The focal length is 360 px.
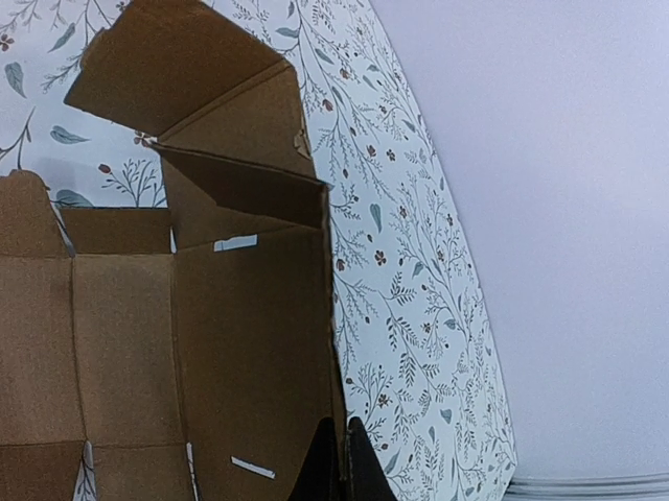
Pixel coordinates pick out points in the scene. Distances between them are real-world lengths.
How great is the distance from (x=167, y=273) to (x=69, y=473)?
128 mm

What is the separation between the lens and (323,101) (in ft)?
1.180

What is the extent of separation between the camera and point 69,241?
156 mm

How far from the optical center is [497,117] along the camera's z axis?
465mm

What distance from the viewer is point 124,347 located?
163 mm

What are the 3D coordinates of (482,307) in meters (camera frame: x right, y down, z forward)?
(0.231, 0.093, 0.526)

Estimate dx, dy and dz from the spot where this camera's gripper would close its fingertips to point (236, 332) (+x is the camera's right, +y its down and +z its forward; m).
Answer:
(-0.044, -0.016, 0.054)

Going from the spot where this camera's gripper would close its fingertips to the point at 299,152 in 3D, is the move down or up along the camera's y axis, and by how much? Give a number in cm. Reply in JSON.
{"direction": "up", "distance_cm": 8.6}

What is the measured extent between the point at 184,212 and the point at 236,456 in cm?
12.6

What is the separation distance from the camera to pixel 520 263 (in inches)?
19.40

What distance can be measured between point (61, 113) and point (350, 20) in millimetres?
431

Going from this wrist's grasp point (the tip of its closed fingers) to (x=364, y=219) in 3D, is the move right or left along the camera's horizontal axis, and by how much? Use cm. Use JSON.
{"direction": "right", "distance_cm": 2.7}

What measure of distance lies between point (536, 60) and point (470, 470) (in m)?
0.589

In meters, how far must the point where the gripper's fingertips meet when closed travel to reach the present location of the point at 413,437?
0.299

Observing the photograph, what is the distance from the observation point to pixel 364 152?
0.388 meters

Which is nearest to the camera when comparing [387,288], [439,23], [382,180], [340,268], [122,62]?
[122,62]

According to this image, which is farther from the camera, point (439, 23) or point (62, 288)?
point (439, 23)

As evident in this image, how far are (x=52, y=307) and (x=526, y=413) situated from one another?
670 millimetres

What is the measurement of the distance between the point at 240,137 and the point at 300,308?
0.232 ft

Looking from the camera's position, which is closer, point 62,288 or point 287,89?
point 287,89

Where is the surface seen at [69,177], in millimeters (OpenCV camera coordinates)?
(-160, -42, 170)

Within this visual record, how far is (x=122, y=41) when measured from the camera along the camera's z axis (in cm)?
9.4

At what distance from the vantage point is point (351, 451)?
0.073 m

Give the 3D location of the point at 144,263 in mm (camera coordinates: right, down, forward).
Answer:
(-106, 8, 178)

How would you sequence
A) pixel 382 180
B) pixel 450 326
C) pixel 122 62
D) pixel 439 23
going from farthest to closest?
pixel 439 23, pixel 450 326, pixel 382 180, pixel 122 62

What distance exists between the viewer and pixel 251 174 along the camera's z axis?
0.124 m

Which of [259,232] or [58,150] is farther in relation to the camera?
[58,150]
